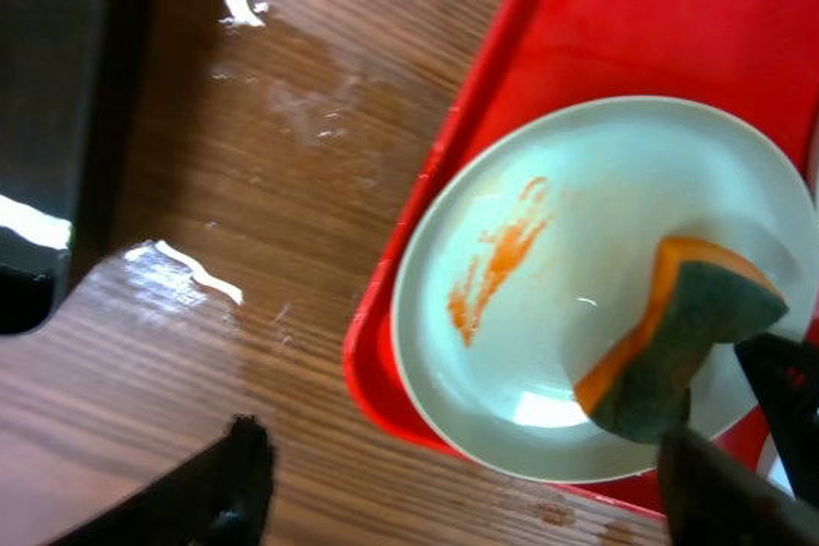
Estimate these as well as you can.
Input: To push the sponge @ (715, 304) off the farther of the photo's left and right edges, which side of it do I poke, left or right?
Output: right
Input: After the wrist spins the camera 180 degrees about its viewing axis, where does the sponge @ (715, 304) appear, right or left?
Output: left
